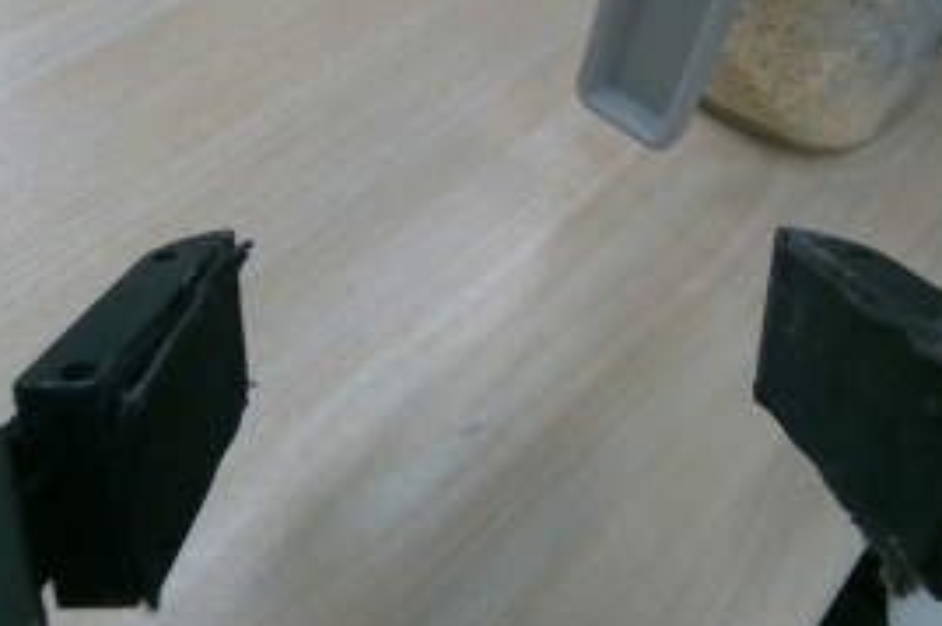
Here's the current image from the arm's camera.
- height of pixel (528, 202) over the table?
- 0.0 cm
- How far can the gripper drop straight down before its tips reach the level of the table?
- 3.4 cm
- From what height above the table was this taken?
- 13.1 cm
